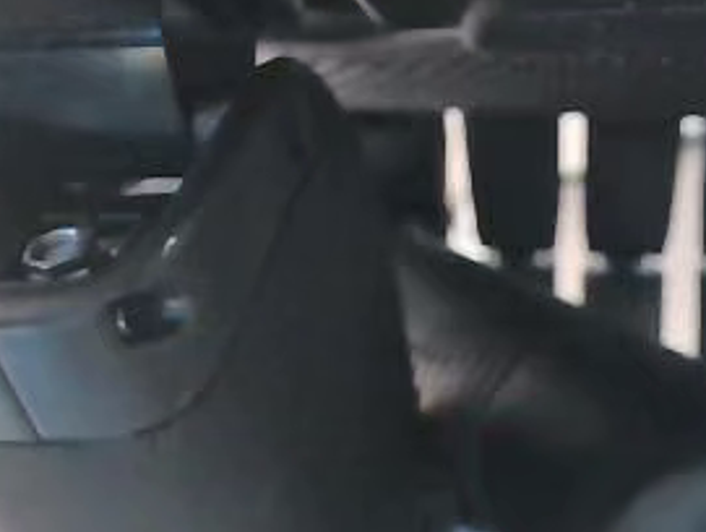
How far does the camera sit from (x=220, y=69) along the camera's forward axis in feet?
0.220

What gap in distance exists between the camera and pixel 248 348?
66 mm

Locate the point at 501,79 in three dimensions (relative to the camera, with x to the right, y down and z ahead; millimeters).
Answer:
(15, -19, 83)

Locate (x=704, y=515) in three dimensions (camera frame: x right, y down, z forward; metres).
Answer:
(0.031, 0.022, 0.063)

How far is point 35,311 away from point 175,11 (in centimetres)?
2.4

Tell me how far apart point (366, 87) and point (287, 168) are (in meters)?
0.029

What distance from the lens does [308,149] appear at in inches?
2.80

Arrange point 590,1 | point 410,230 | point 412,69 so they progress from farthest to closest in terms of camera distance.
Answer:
point 410,230 > point 412,69 > point 590,1

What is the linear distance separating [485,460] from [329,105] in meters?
0.040

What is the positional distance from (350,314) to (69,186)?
2.4cm

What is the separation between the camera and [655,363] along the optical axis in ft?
0.256

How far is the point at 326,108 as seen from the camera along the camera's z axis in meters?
0.074

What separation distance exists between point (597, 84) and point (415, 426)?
1.59 inches

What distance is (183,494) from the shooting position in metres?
0.067

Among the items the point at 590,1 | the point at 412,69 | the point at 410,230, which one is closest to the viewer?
the point at 590,1

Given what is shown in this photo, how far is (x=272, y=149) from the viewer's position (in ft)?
0.223

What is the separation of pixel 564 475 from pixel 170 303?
40mm

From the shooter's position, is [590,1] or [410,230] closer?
[590,1]

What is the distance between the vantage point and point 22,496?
69mm

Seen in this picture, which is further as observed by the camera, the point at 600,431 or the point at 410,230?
the point at 410,230

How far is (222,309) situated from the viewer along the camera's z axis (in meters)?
0.064

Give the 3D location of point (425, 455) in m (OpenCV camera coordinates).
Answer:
(0.008, 0.021, 0.085)
